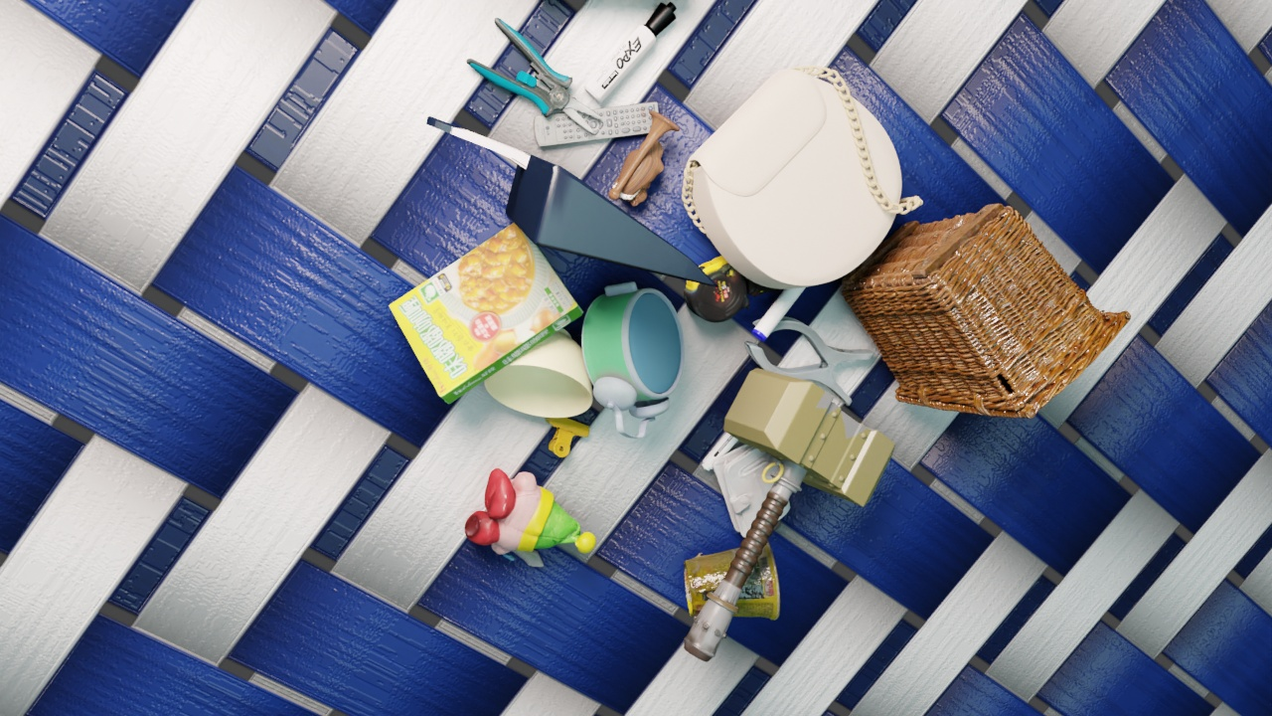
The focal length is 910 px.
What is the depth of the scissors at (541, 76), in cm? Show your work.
Edge pixels: (496, 18), (598, 132)
Actual size across the view: about 15.8 cm
Size in pixels = sqrt((598 - 496)^2 + (132 - 18)^2) = 153 px
Depth = focal length * actual size / size in pixels = 910 * 15.8 / 153 = 94.0 cm
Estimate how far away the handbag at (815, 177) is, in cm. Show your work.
Edge pixels: (722, 256), (870, 112)
Actual size across the view: about 22.2 cm
Size in pixels = sqrt((870 - 722)^2 + (256 - 112)^2) = 206 px
Depth = focal length * actual size / size in pixels = 910 * 22.2 / 206 = 98.1 cm
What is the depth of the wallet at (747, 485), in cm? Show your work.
Edge pixels: (778, 460), (736, 532)
Actual size across the view: about 10.2 cm
Size in pixels = sqrt((778 - 736)^2 + (532 - 460)^2) = 83 px
Depth = focal length * actual size / size in pixels = 910 * 10.2 / 83 = 111.8 cm
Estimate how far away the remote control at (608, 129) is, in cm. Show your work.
Edge pixels: (534, 126), (658, 110)
Actual size across the view: about 13.4 cm
Size in pixels = sqrt((658 - 534)^2 + (126 - 110)^2) = 125 px
Depth = focal length * actual size / size in pixels = 910 * 13.4 / 125 = 97.6 cm
